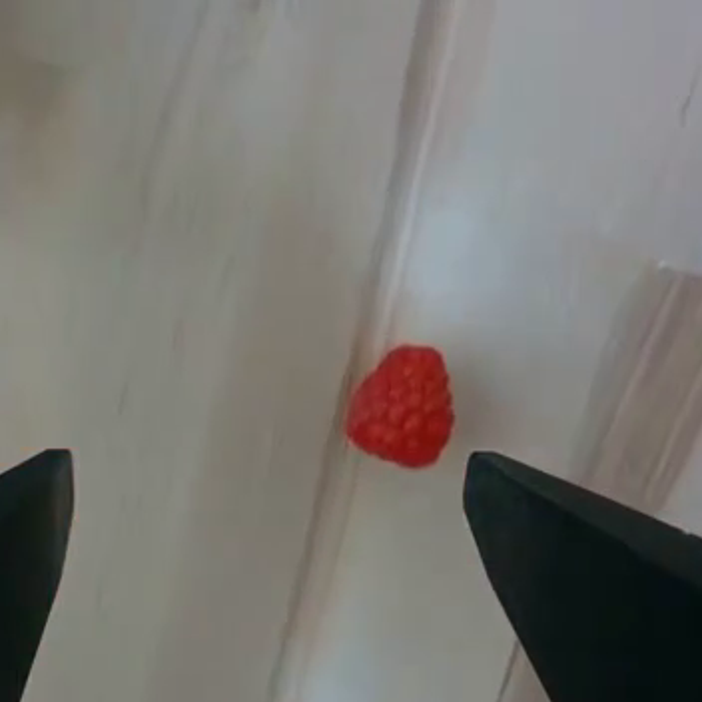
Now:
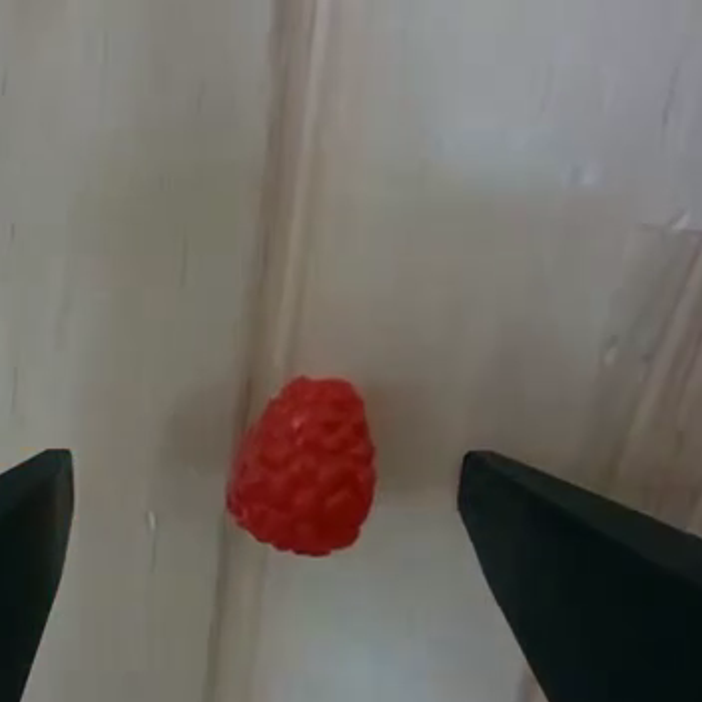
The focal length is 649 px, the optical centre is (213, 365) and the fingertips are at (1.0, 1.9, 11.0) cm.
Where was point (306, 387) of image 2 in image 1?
[410, 349]
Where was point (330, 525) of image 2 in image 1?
[428, 441]
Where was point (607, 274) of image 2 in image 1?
[611, 294]
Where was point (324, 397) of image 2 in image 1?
[424, 357]
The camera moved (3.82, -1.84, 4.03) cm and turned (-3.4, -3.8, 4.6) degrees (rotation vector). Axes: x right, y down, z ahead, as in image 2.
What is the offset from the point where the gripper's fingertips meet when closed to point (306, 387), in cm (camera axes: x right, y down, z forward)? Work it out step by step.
Same point in image 1: (410, 349)
Lens distortion: small
Without the rotation = (410, 349) rotated by (3.4, 3.8, -4.6) degrees = (455, 292)
Shift in x = 455 - 306 = 149 px
Pixels from centre = 455 - 213 = 242 px
Depth = (focal length * move right - pixels from centre * move ahead) / shift = (649 * 3.82 - 242 * 4.03) / 149 = (2479.18 - 975.26) / 149 = 1503.92 / 149 = 10.1 cm
Right of the camera = (x - centre x) * depth / focal length = (306 - 213) * 10.1 / 649 = 1.4 cm
Down from the camera = (y - centre y) * depth / focal length = (387 - 365) * 10.1 / 649 = 0.3 cm
Offset = (right, down, depth) - fingertips = (1.4, 0.3, 10.1) - (1.0, 1.9, 11.0) = (0.4, -1.6, -0.9) cm
Between the fingers? maybe
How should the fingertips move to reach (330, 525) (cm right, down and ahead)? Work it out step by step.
Same point in image 1: (428, 441)
Lens distortion: small
Without the rotation = (428, 441) rotated by (3.4, 3.8, -4.6) degrees = (480, 384)
Shift in x = 480 - 330 = 150 px
Pixels from centre = 480 - 213 = 267 px
Depth = (focal length * move right - pixels from centre * move ahead) / shift = (649 * 3.82 - 267 * 4.03) / 150 = (2479.18 - 1076.01) / 150 = 1403.17 / 150 = 9.4 cm
Right of the camera = (x - centre x) * depth / focal length = (330 - 213) * 9.4 / 649 = 1.7 cm
Down from the camera = (y - centre y) * depth / focal length = (525 - 365) * 9.4 / 649 = 2.3 cm
Offset = (right, down, depth) - fingertips = (1.7, 2.3, 9.4) - (1.0, 1.9, 11.0) = (0.7, 0.4, -1.6) cm
Between the fingers? yes
